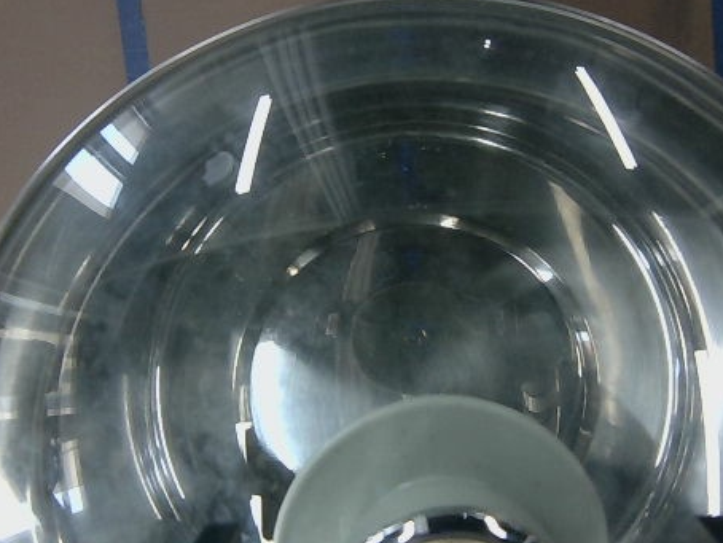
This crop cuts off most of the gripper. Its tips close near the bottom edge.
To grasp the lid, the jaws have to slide left.
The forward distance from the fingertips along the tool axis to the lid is 0.082 m.
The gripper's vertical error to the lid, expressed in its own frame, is 0.072 m up.
